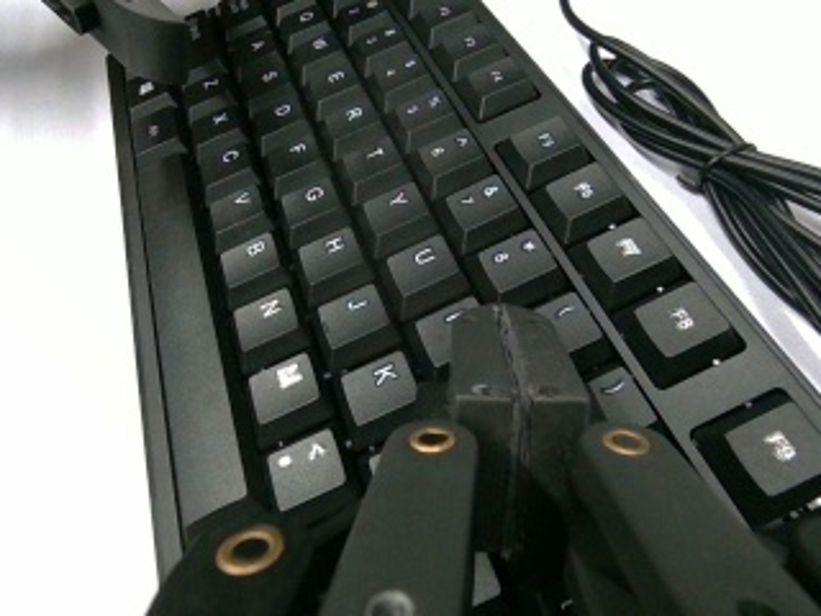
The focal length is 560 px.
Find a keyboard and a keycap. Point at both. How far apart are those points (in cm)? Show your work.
Keyboard: pixel (375, 186), depth ≈ 14.4 cm
Keycap: pixel (681, 334), depth ≈ 10.7 cm
Offset in the image plane ≈ 7.3 cm
Depth offset = 14.4 − 10.7 = 3.7 cm
Total distance = √(offset in the image plane² + depth offset²) = √(7.3² + 3.7²) = 8.2 cm
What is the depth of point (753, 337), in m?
0.108
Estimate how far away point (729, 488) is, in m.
0.095
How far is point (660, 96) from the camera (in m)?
0.168
